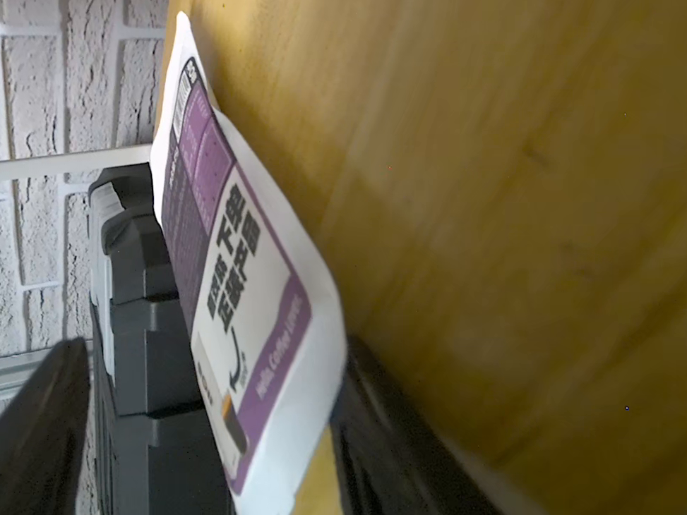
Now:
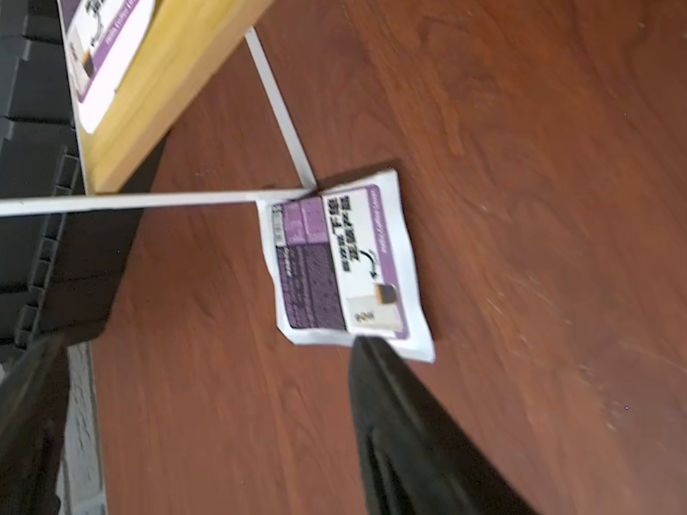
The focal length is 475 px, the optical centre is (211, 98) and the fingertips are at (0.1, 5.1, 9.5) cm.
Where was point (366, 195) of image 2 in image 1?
out of view
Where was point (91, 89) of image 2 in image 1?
[249, 479]
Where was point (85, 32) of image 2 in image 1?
[217, 357]
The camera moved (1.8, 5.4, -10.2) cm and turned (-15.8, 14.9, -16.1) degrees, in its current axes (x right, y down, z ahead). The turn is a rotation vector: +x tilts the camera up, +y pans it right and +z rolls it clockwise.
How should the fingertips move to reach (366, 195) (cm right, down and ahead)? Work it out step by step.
Same point in image 1: out of view, so can't triangulate
Depth ≈ 29.0 cm
Right of the camera ≈ 9.5 cm
Down from the camera ≈ 5.6 cm
From the fingertips = (right, down, depth) - fingertips = (9.5, 5.6, 29.0) - (0.1, 5.1, 9.5) = (9.4, 0.5, 19.5) cm
Would closing now pinch that exact spot? no
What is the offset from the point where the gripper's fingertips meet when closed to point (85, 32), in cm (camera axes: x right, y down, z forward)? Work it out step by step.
Same point in image 1: (217, 357)
Lens distortion: small, but non-square pixels can throw off triangulation
Depth ≈ 24.3 cm
Right of the camera ≈ -6.4 cm
Down from the camera ≈ -3.1 cm
From the fingertips = (right, down, depth) - fingertips = (-6.4, -3.1, 24.3) - (0.1, 5.1, 9.5) = (-6.5, -8.2, 14.8) cm
Would closing now pinch that exact spot? no
